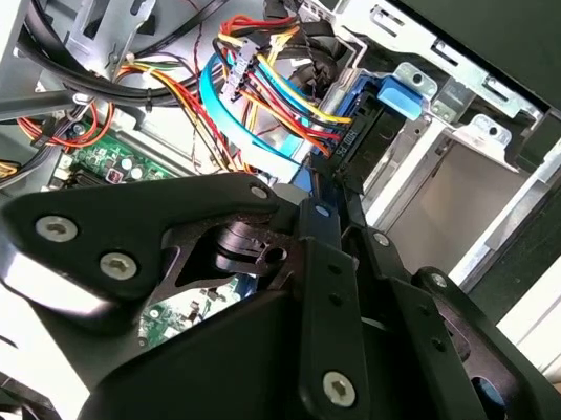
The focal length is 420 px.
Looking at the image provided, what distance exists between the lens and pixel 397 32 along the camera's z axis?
14.1cm

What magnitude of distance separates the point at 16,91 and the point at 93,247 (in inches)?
8.60

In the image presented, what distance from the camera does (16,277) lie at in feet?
0.22

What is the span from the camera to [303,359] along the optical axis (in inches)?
2.62

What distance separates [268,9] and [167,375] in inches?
8.92

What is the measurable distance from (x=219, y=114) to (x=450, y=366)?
0.12 meters

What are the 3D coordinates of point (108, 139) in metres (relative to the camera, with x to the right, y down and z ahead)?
(-0.131, -0.054, 0.324)

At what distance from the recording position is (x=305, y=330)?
0.239 feet

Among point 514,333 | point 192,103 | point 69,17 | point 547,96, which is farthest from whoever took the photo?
point 514,333

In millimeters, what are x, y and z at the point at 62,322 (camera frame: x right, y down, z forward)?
(-36, 18, 69)

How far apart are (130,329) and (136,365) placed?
1.1 cm

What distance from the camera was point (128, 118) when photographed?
322 millimetres

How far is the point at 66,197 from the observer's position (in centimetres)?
7.9

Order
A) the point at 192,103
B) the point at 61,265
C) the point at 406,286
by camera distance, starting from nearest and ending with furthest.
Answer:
the point at 61,265, the point at 406,286, the point at 192,103

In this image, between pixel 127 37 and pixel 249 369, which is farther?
pixel 127 37

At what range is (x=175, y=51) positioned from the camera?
31.2 cm

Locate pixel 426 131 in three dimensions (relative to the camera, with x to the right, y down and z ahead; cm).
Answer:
(5.9, -3.2, 16.4)

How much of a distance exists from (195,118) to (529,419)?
22.3 cm

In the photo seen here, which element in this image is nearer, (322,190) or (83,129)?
(322,190)

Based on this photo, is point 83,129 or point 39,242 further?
point 83,129

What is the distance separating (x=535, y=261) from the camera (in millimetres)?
156

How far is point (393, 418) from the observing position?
0.07 m
